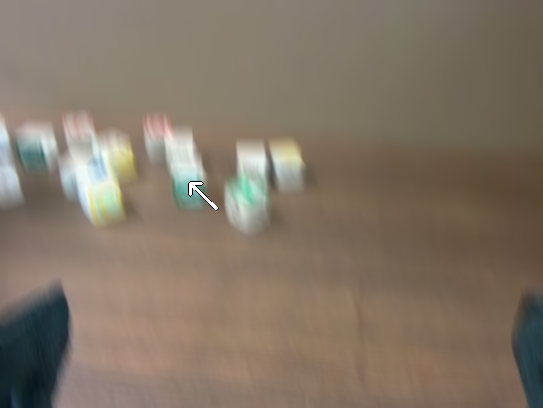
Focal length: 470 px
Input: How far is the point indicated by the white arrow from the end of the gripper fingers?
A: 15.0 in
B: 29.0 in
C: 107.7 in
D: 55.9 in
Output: A
